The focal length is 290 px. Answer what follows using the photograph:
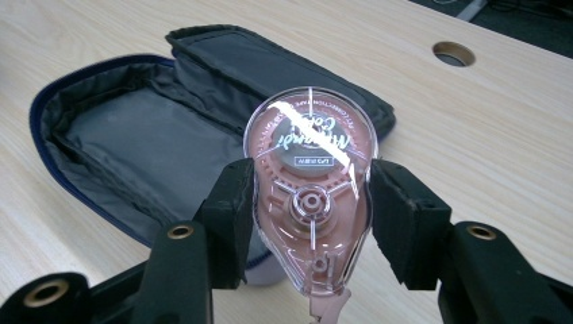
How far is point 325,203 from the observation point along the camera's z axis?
0.094 m

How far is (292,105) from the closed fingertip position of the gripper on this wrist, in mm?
30

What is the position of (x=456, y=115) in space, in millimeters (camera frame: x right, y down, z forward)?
(167, -45, 287)

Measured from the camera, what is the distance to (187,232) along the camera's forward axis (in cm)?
6.8

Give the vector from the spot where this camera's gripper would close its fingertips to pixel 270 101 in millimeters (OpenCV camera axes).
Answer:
(-15, -31, 9)

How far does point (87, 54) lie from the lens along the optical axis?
0.319 meters

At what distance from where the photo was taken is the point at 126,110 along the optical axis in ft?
0.835

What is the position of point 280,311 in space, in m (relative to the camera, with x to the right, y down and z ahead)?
(-0.003, 0.093, 0.181)

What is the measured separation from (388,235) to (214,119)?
202mm

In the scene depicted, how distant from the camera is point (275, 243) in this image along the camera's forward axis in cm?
9.1

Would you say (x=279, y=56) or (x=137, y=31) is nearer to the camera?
(x=279, y=56)

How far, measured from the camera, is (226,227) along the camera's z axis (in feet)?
0.231

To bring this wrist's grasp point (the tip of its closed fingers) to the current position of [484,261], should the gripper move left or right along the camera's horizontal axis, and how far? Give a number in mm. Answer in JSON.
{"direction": "right", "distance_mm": 30}

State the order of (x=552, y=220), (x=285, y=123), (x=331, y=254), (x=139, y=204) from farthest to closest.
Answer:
1. (x=552, y=220)
2. (x=139, y=204)
3. (x=285, y=123)
4. (x=331, y=254)

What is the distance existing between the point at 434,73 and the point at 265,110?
276 mm

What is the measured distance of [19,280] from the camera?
185 mm

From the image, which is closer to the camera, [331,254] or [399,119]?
[331,254]

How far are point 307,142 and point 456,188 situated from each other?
0.619 feet

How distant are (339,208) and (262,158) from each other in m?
0.032

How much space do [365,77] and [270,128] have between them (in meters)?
0.232

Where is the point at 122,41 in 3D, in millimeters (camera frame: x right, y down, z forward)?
(-188, -138, 334)

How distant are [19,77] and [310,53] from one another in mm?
299

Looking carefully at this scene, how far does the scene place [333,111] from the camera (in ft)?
0.375

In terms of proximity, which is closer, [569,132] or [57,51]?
[569,132]

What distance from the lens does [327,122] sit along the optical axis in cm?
11.1

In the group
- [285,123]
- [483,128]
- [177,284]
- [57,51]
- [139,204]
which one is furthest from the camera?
[57,51]

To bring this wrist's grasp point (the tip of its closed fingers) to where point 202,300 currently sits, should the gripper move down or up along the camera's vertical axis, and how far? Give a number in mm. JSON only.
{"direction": "down", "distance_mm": 16}
